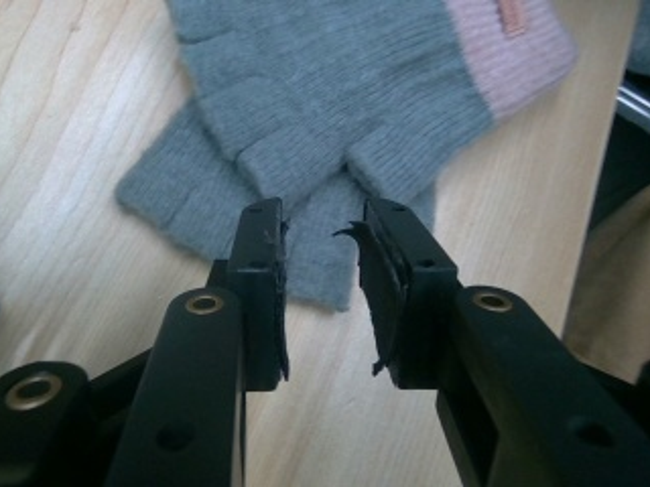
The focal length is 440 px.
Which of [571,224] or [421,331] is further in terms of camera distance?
[571,224]

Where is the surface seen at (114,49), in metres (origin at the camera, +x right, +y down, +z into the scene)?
(-0.084, -0.077, 0.169)

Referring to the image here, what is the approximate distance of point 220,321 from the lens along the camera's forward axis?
7.2 cm

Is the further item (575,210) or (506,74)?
(575,210)

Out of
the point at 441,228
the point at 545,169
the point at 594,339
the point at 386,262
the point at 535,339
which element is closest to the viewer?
the point at 535,339

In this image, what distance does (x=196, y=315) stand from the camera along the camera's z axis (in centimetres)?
7.3

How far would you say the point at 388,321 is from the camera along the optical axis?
93 mm

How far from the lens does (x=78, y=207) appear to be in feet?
0.50

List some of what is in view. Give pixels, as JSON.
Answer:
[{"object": "small orange label", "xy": [510, 13]}]

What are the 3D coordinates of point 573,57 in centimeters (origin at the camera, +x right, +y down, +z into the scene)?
(10.5, -7.9, 19.3)

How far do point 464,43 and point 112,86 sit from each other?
138 mm

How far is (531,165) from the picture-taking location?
0.20 meters

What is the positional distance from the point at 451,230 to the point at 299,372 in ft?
0.28

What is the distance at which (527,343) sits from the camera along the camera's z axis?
0.07 m

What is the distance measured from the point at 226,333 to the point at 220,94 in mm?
117

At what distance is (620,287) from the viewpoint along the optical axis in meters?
0.24

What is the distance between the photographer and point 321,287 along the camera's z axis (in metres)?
0.16

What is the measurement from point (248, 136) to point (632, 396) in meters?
0.13
